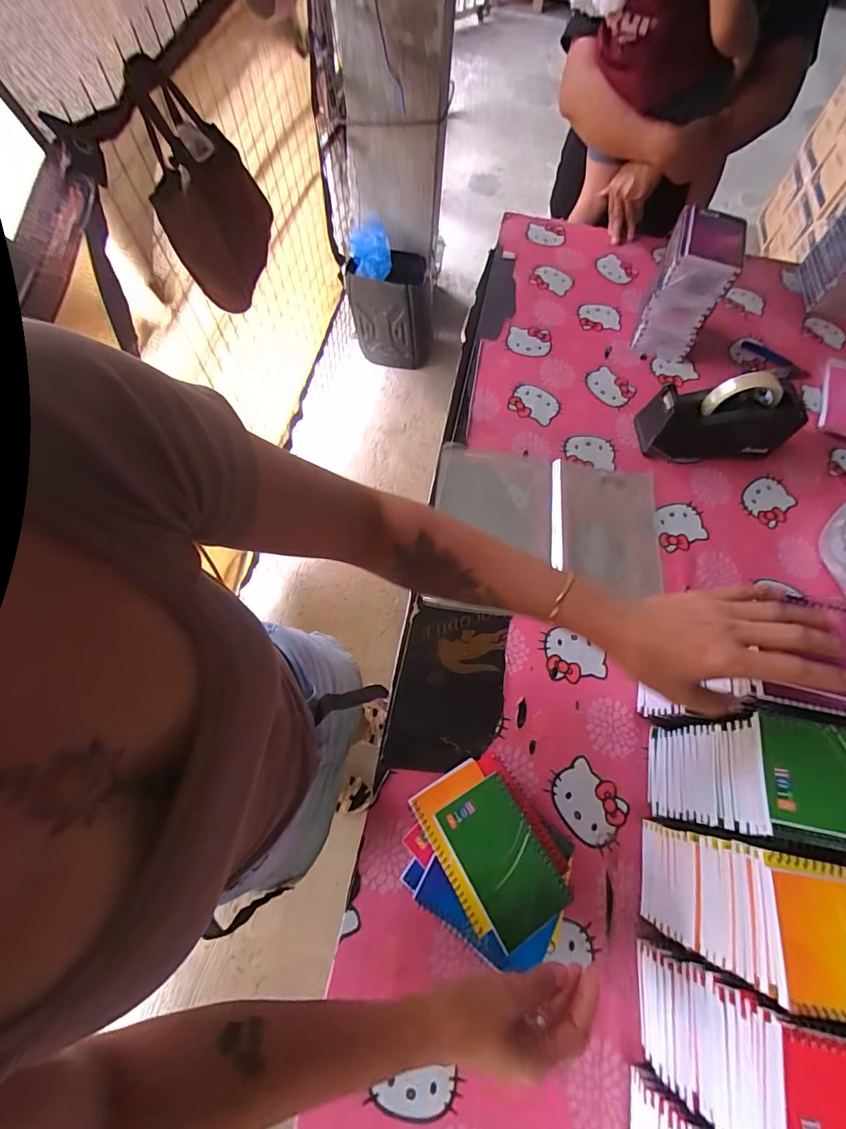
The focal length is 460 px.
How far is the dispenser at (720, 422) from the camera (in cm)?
68.1
